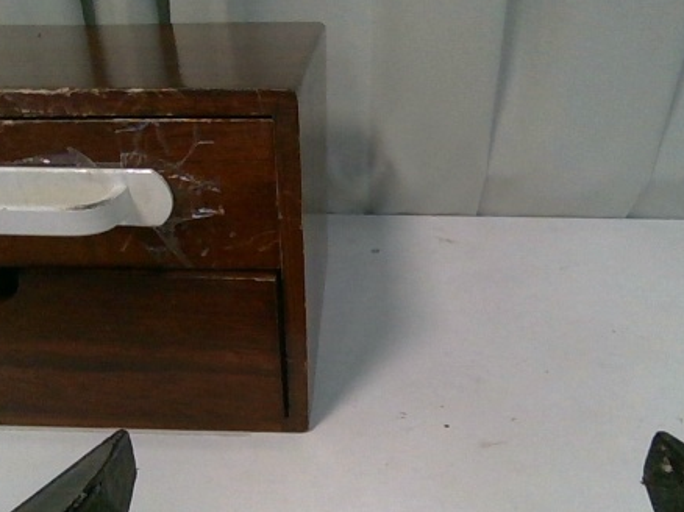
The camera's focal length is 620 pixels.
Prompt: Tell me the distance from the viewpoint to pixel x=110, y=270. (in cm) Return JSON.
Response: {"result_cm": 33.2}

Prompt: Between pixel x=219, y=189 and pixel x=673, y=451, which is nearer the lens? Return JSON.
Response: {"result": "pixel x=673, y=451"}

Prompt: Pixel x=553, y=292 — depth? (in cm) Return JSON.
Response: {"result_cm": 55.6}

